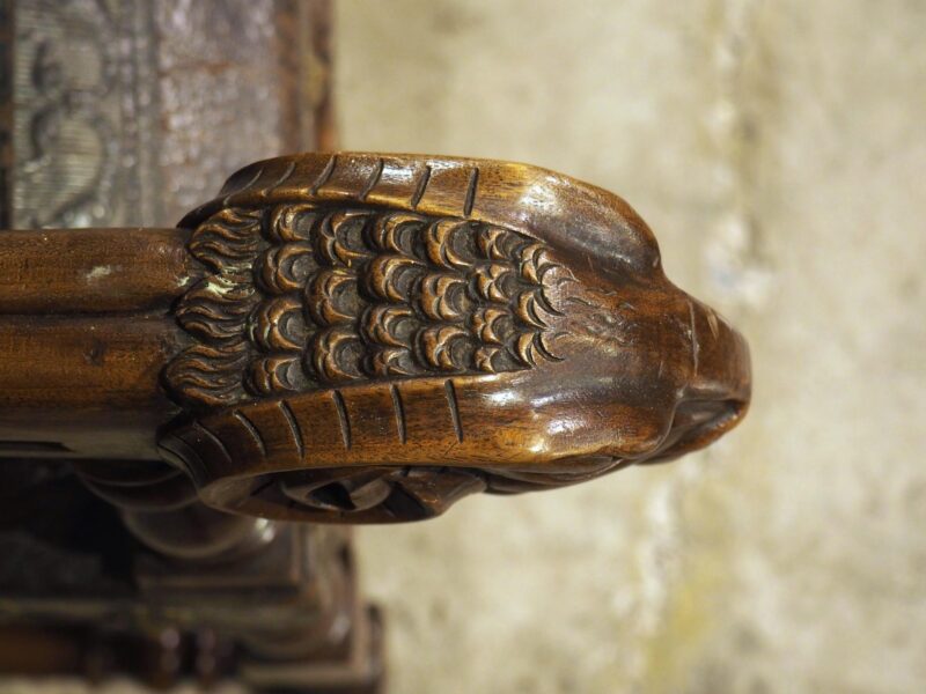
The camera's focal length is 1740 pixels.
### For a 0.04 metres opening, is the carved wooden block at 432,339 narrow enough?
No

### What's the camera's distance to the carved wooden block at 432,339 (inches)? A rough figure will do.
17 inches

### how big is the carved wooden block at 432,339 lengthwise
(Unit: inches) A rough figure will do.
6 inches

